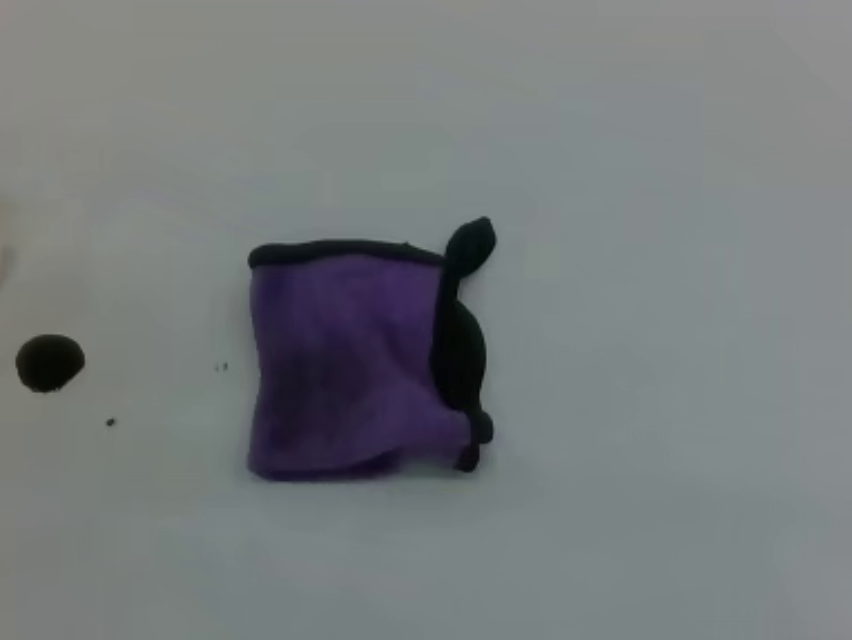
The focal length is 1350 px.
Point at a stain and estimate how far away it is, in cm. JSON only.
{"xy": [47, 360], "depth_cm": 60.3}
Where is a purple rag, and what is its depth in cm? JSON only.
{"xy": [369, 342], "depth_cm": 57.6}
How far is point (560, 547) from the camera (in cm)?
53.8
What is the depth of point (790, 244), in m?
0.611
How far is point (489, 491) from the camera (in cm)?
55.3
